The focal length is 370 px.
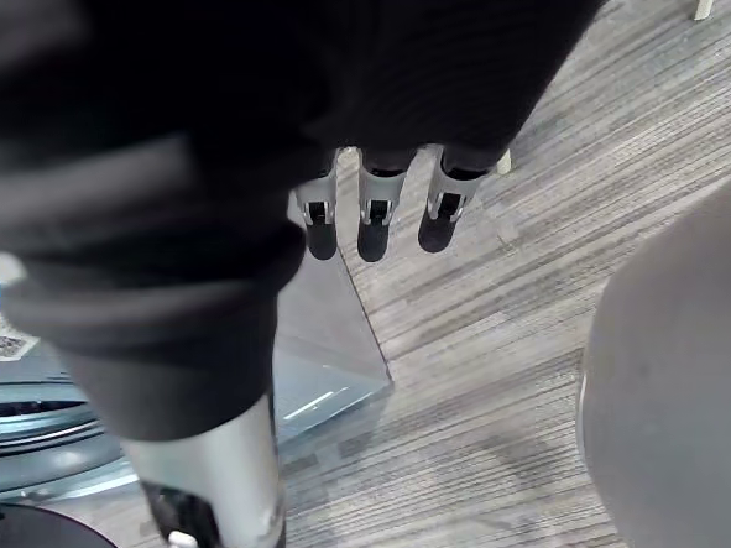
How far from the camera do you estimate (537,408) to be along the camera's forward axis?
51.0cm

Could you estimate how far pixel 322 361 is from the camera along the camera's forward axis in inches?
18.21

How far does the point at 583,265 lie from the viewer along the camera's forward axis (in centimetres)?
54.0

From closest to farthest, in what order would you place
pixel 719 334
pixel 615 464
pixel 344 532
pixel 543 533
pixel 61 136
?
pixel 61 136
pixel 719 334
pixel 615 464
pixel 543 533
pixel 344 532

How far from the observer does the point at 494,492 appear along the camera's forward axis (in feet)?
1.653

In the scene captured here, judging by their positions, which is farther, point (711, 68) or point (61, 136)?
point (711, 68)

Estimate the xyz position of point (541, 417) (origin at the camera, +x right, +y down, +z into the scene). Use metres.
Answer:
(0.242, 0.198, 0.505)

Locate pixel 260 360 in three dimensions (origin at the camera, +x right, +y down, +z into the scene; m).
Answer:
(-0.019, 0.016, 0.068)

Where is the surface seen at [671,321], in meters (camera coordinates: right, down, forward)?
(0.134, 0.021, 0.162)

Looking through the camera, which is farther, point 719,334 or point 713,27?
point 713,27

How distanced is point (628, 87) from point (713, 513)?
2.116ft

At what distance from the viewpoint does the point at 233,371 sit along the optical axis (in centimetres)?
6.1

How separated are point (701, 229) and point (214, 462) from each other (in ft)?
0.686

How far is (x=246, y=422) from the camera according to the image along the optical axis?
67mm

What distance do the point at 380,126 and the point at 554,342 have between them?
1.776 feet

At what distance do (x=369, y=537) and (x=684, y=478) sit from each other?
54.2 cm

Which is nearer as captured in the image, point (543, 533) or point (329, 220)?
point (329, 220)

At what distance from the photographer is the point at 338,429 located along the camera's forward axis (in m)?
0.647

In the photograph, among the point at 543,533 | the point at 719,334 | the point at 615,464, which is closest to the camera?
the point at 719,334

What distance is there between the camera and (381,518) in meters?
0.567

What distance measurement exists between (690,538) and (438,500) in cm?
44.1

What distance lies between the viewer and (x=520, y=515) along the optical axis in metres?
0.481

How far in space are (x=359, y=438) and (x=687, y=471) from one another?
530 millimetres
